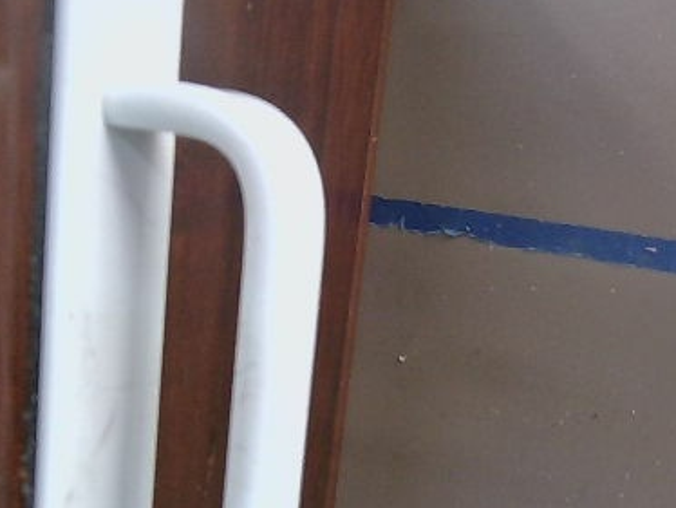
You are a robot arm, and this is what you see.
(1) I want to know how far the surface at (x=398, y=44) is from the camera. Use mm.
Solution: Around 275mm.
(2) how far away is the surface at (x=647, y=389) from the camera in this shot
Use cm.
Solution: Around 25.1cm.
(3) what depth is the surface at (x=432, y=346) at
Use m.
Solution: Around 0.276m.
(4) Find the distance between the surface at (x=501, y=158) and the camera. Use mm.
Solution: Around 264mm.
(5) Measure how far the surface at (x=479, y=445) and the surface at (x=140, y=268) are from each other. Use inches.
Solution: Around 6.5in.
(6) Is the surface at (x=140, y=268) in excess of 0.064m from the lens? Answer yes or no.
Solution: Yes.
